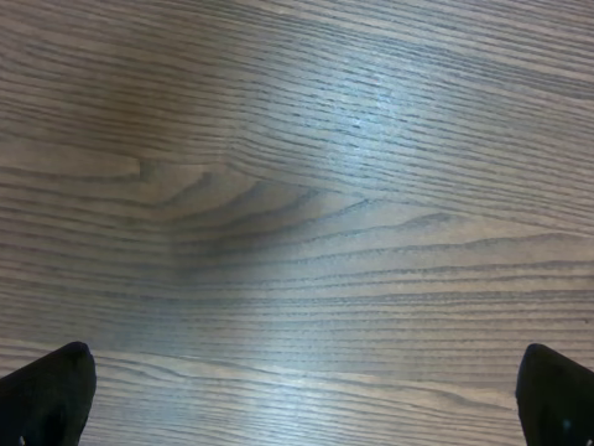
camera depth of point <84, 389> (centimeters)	9.0
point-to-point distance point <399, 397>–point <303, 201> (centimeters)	15.8
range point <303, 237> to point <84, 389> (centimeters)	16.8
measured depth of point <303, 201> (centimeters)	24.1
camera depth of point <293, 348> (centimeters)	26.6
